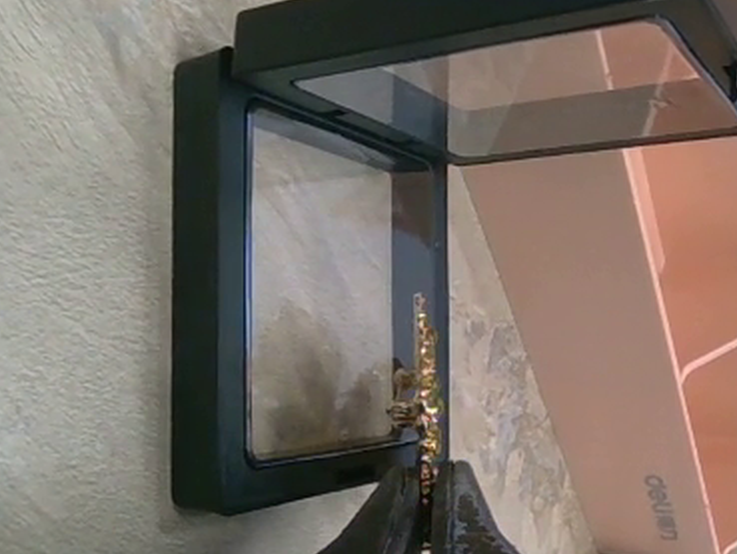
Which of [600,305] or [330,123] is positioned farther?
[600,305]

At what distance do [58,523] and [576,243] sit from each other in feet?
0.454

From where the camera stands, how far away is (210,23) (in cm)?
14.4

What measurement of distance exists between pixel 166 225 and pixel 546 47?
0.061m

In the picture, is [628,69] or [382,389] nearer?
[628,69]

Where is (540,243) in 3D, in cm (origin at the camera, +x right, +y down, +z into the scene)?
(4.4, -0.9, 21.6)

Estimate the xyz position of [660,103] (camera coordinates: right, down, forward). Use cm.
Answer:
(4.7, -2.8, 13.4)

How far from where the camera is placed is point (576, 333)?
0.752 feet

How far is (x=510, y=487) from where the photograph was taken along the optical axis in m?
0.230

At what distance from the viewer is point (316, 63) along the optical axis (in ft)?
0.408

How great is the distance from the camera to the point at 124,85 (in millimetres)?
130

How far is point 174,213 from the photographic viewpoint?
0.134 meters

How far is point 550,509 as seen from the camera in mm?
253

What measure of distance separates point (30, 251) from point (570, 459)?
19.0 cm

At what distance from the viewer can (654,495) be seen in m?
0.255

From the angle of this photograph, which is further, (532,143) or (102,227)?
(532,143)

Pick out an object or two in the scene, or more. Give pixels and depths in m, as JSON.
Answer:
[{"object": "gold brooch", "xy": [422, 393], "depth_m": 0.147}, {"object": "open black display case", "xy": [206, 289], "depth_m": 0.130}]

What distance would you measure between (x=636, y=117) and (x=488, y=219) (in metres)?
0.080
